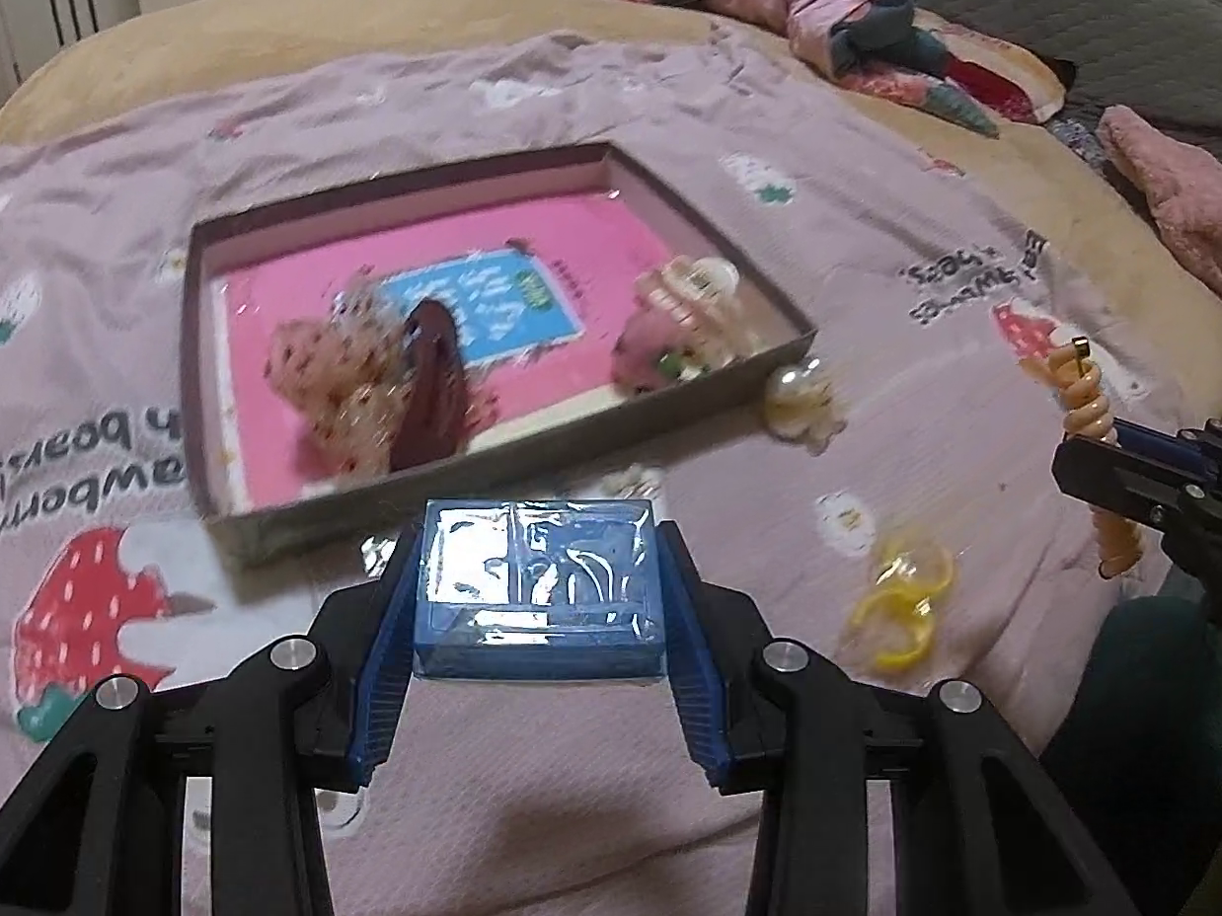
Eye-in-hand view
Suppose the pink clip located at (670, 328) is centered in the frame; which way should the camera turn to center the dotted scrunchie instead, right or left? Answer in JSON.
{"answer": "left"}

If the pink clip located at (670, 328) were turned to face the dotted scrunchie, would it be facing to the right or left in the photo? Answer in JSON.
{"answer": "left"}

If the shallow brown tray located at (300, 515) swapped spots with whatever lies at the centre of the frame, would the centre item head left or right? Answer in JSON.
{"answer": "left"}

